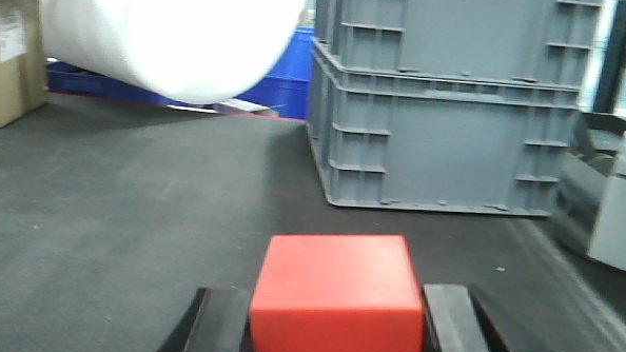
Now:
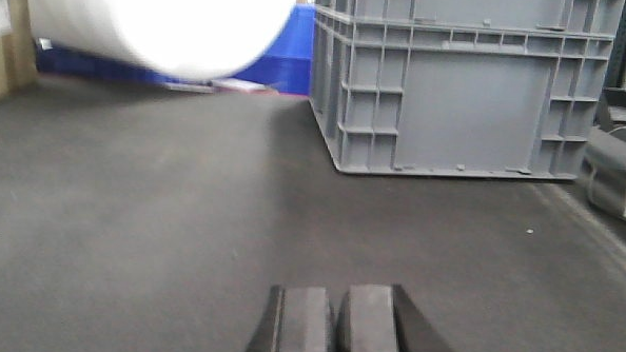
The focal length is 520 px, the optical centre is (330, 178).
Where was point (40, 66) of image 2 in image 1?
[51, 87]
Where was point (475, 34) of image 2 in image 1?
[455, 84]
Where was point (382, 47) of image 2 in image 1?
[369, 94]
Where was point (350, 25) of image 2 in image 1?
[341, 72]
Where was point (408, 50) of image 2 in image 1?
[393, 97]
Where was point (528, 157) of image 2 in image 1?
[505, 194]
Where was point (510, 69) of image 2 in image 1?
[489, 115]
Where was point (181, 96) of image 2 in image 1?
[185, 119]
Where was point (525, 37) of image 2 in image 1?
[500, 87]
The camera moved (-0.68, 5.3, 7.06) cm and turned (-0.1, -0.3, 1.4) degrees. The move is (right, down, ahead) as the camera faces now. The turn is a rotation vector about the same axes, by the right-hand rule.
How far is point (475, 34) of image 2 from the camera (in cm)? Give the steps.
Match in image 1: (455, 84)
Lens distortion: small
Without the rotation = (455, 84) rotated by (0.1, 0.3, -1.4) degrees = (456, 80)
Disparity in y = 80 − 34 = 46 px
Pixels from centre = 80 − 178 = -98 px
Depth = (focal length × move down − pixels from centre × move ahead) ÷ disparity = (520 × 5.3 − (-98) × 7.06) ÷ 46 = (2756 − (-691.88)) ÷ 46 = 3447.88 ÷ 46 = 75.0 cm
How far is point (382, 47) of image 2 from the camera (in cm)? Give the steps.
Match in image 1: (369, 94)
Lens distortion: small
Without the rotation = (369, 94) rotated by (0.1, 0.3, -1.4) degrees = (370, 92)
Disparity in y = 92 − 47 = 45 px
Pixels from centre = 92 − 178 = -86 px
Depth = (focal length × move down − pixels from centre × move ahead) ÷ disparity = (520 × 5.3 − (-86) × 7.06) ÷ 45 = (2756 − (-607.16)) ÷ 45 = 3363.16 ÷ 45 = 74.7 cm
